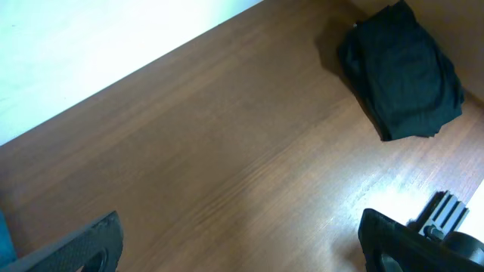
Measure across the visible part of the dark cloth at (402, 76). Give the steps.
Real size ≈ 35.8 cm
Endpoints: (370, 18), (435, 133)
Size in the image = √((435 − 370)² + (133 − 18)²) = 132 px
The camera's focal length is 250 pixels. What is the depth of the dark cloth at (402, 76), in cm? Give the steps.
Depth = focal length × real size ÷ size in the image = 250 × 35.8 ÷ 132 = 67.8 cm
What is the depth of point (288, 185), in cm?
56.6
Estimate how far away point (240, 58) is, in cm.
69.7
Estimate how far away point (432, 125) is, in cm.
63.9
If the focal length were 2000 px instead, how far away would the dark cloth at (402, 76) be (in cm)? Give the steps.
Depth = focal length × real size ÷ size in the image = 2000 × 35.8 ÷ 132 = 542.4 cm
